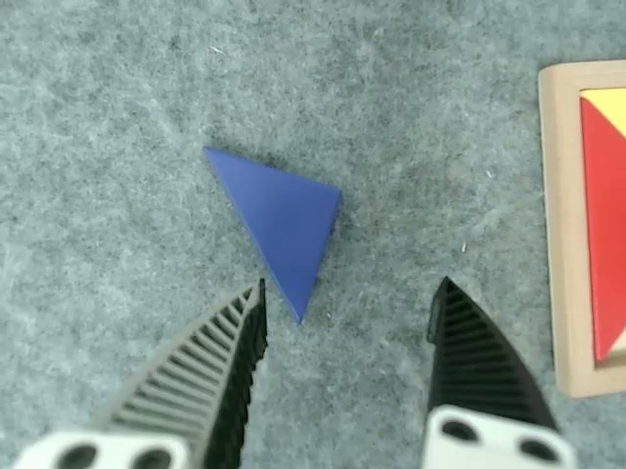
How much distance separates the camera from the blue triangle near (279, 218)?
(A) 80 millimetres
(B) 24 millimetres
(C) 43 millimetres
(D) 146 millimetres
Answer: D
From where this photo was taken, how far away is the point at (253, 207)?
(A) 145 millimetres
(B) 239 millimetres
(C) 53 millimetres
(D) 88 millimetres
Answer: A
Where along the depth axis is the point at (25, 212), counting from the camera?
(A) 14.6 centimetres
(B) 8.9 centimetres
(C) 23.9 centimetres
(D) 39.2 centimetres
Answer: A
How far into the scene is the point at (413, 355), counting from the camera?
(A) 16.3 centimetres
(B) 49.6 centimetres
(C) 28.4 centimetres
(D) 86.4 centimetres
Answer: A
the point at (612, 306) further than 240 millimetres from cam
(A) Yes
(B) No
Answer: B
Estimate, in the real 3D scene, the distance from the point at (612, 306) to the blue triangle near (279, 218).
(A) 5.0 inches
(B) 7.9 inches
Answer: A
